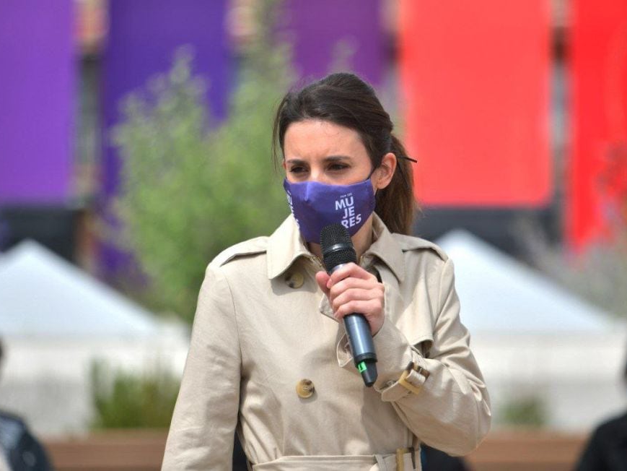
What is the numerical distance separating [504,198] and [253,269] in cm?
3037

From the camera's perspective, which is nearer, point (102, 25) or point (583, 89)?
point (583, 89)

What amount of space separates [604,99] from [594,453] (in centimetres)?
2367

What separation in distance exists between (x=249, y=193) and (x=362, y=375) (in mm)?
18564

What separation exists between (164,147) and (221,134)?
0.89 m

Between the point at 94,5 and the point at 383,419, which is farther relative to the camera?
the point at 94,5

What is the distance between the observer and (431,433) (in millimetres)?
5542

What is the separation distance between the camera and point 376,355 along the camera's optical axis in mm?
5250

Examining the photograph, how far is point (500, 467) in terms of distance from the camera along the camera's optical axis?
1860cm

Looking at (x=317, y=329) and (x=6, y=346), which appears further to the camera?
(x=6, y=346)

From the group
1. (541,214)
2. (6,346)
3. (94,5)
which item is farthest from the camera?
(94,5)

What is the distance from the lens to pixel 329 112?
563 centimetres

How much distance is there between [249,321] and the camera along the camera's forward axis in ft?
18.6

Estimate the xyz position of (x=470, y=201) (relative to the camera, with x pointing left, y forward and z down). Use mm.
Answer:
(-2080, 35962, -453)

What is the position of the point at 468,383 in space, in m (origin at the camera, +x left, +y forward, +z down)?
(-0.32, 5.66, 0.31)

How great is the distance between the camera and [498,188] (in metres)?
35.7

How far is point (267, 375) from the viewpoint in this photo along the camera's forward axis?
18.3ft

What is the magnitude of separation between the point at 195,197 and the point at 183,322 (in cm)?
374

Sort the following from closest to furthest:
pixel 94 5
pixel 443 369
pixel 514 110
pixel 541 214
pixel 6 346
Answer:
1. pixel 443 369
2. pixel 6 346
3. pixel 514 110
4. pixel 541 214
5. pixel 94 5

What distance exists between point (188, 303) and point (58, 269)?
131 cm

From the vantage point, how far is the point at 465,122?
35.7 metres

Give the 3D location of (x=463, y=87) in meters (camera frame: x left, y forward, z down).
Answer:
(-2.00, 36.18, -1.96)

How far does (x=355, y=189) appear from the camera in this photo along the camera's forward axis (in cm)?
554
